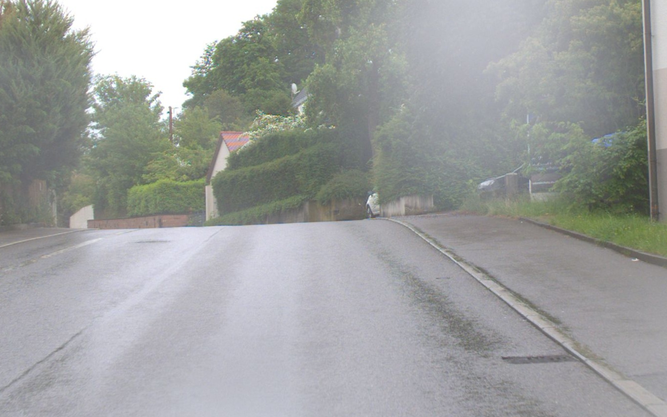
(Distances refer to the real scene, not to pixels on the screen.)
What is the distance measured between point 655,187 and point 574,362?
703 inches

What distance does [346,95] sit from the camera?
74.8 metres

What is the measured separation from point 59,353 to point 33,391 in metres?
2.35

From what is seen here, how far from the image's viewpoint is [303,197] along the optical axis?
77.2 metres

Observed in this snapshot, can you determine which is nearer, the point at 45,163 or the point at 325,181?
the point at 45,163

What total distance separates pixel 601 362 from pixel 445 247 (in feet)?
47.2

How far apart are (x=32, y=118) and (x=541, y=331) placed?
27530 mm

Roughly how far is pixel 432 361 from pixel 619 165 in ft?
60.0

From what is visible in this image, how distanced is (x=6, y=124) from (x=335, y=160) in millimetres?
36279

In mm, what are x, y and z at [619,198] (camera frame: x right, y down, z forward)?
(5045, -167, 29958)

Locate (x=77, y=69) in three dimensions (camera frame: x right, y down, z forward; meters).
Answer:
(-6.18, -3.33, 41.13)

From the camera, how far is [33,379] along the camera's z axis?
1182 centimetres

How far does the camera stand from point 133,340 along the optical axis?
14.2m

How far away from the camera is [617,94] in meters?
34.2

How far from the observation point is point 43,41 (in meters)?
41.1

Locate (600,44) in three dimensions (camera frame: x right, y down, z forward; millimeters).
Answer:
(5473, -3338, 34749)

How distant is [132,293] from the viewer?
19.3 meters

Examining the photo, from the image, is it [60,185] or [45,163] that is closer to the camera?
[45,163]

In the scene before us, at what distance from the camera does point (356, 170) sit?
244ft

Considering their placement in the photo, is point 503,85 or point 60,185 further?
point 60,185

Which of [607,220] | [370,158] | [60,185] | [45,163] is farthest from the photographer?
[370,158]

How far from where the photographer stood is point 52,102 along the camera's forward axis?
131 feet

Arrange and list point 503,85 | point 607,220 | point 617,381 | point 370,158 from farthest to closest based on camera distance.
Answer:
point 370,158
point 503,85
point 607,220
point 617,381
